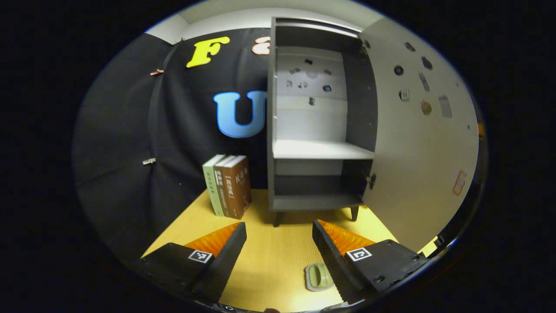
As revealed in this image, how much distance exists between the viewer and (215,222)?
0.49 m

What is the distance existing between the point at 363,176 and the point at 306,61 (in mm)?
694

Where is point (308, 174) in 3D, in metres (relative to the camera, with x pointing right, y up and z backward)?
(0.160, -0.099, -0.697)

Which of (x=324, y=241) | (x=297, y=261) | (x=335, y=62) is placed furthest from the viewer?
(x=335, y=62)

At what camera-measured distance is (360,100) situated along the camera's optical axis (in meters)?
0.48

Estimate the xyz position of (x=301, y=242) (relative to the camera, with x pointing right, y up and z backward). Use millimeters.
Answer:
(85, -339, -400)

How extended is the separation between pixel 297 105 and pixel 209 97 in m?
0.54

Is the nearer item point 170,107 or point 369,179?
point 369,179

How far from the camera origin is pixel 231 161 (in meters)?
0.53

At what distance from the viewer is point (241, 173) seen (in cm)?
55.9

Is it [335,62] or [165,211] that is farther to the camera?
[165,211]

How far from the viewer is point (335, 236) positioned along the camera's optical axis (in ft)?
0.34

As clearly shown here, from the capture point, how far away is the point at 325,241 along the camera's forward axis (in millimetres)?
98

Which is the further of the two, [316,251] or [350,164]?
[350,164]

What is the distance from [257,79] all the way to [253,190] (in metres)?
0.77

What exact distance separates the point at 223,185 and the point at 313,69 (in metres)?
0.77

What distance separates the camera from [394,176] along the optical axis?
28.1 centimetres

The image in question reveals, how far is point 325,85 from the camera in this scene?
60.0cm

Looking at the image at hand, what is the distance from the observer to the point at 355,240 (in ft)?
0.29

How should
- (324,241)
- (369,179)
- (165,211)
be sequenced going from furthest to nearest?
1. (165,211)
2. (369,179)
3. (324,241)

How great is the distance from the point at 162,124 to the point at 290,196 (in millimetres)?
896

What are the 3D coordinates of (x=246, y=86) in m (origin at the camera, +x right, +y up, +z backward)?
(-0.183, 0.485, -0.719)

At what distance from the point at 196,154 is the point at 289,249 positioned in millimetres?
766
